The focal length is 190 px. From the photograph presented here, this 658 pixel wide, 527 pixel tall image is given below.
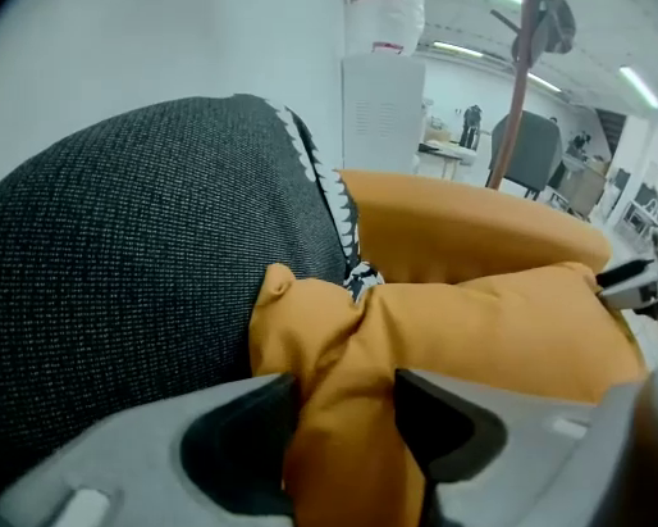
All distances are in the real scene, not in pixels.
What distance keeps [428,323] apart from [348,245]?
0.177 meters

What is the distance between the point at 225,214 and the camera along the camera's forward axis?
115mm

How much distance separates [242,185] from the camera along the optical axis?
0.420 ft

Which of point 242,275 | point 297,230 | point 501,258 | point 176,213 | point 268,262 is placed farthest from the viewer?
point 501,258

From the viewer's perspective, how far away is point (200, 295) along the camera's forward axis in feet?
0.309

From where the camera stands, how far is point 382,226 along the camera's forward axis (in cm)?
27.2

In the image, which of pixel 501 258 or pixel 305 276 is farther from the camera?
pixel 501 258

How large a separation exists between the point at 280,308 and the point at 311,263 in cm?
8.5

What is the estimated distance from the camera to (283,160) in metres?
0.171

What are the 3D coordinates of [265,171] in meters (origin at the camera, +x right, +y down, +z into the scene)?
(-0.052, -0.075, 0.149)

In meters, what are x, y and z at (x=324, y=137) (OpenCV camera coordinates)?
(-0.018, -0.350, 0.498)

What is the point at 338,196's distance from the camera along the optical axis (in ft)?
0.811

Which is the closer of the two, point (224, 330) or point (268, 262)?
point (224, 330)

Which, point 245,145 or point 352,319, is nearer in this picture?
point 352,319

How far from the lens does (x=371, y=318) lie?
0.109 meters

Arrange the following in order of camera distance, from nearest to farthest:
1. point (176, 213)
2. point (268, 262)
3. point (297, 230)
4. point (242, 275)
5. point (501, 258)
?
point (176, 213) → point (242, 275) → point (268, 262) → point (297, 230) → point (501, 258)

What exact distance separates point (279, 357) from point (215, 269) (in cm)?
6.1

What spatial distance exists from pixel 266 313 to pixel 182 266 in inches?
2.10

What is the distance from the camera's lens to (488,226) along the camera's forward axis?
0.722 feet

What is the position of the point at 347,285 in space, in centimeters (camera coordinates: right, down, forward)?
(2.7, 3.2, 28.2)

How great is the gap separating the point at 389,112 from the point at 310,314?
75.6 cm

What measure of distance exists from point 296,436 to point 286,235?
14.5 cm

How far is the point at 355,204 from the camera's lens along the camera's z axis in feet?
0.860
